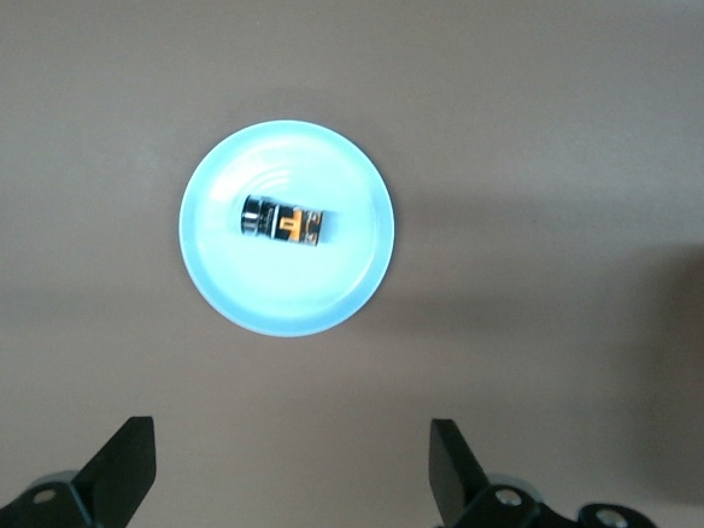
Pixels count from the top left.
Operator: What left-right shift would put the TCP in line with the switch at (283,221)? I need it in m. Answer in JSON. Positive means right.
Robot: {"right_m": -0.021}
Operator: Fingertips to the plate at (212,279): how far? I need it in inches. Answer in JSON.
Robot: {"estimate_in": 10.7}
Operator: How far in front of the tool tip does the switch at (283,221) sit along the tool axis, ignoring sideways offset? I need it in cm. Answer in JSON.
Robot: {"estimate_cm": 22.8}
